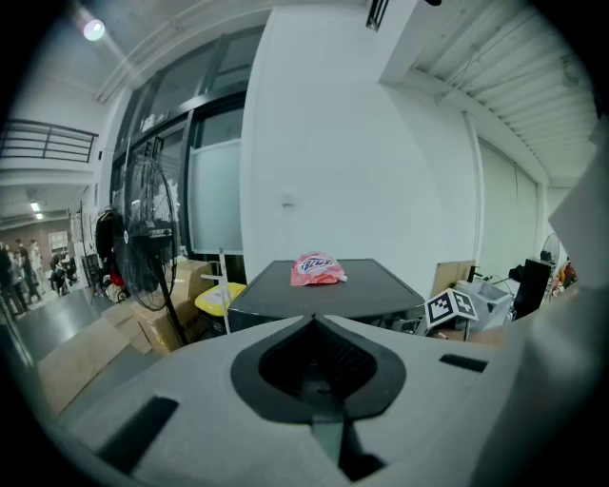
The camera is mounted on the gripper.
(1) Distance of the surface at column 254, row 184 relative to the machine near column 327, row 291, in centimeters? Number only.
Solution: 93.4
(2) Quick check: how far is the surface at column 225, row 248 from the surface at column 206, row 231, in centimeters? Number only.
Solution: 32.0
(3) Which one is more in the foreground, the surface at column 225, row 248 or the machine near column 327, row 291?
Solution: machine near column 327, row 291
